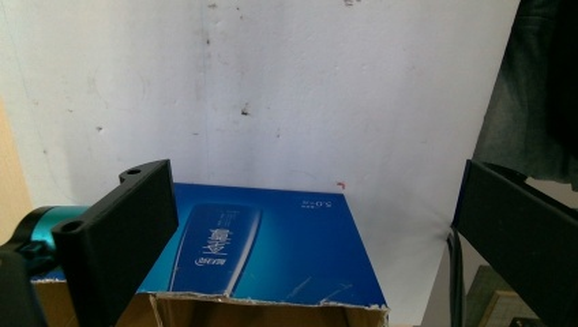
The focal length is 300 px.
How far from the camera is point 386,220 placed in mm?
353

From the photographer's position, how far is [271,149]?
1.044 feet

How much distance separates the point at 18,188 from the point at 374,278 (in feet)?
1.25

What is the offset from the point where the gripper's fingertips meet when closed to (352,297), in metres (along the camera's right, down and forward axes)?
(0.032, 0.083, 0.082)

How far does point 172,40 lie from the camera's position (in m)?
0.28

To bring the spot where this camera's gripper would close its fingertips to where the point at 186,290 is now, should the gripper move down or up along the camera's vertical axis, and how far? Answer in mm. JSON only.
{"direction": "down", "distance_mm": 75}

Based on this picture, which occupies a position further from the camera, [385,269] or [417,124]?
[385,269]

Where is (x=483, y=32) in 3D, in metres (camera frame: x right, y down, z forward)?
(0.191, -0.128, 0.286)

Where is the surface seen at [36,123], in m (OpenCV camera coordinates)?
(-0.260, -0.041, 0.302)

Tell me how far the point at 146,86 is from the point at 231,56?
9.0 cm

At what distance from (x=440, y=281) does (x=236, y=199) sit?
304 mm

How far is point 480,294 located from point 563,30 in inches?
45.43

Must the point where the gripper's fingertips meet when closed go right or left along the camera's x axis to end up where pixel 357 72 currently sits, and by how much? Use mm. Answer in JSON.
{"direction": "right", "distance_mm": 60}

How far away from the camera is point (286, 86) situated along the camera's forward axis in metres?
0.30

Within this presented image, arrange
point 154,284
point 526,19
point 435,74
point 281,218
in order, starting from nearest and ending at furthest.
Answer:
point 154,284 → point 281,218 → point 435,74 → point 526,19

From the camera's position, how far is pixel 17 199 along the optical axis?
0.33 meters

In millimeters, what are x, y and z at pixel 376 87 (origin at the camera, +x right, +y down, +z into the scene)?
(91, -76, 300)

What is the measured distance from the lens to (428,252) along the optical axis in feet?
1.22

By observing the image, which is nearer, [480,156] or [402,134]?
[402,134]

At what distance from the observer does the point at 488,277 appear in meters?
1.14

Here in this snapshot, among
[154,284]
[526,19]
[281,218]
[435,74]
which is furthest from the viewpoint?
[526,19]

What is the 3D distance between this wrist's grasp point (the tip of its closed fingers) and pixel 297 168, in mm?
214

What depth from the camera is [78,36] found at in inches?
10.88

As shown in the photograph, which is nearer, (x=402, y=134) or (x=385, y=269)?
(x=402, y=134)

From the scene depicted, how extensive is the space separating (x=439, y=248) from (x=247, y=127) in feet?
0.92

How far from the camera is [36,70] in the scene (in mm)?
285

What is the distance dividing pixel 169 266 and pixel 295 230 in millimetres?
105
